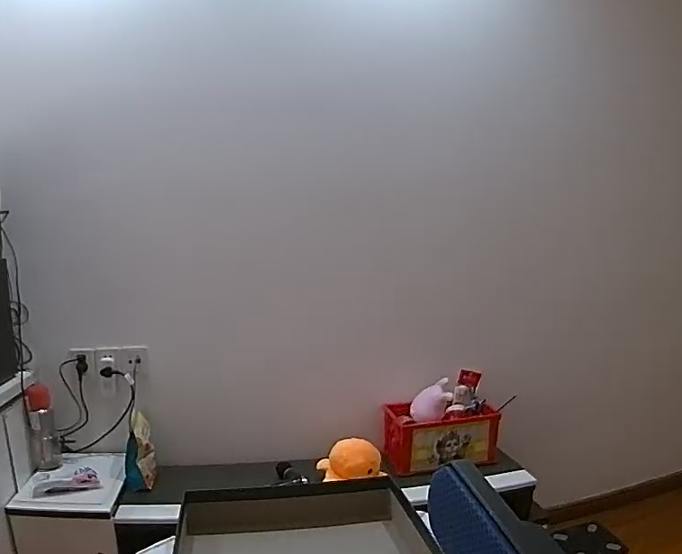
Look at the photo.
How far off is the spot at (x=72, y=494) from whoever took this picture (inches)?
roughly 49.1in
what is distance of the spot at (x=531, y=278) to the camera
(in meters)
roughly 1.818m
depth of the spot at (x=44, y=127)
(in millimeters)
roughly 1481mm
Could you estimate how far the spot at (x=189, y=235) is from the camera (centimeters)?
roughly 158.2cm
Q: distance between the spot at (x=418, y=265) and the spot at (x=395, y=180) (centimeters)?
roughly 26.8cm
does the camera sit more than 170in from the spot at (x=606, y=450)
no
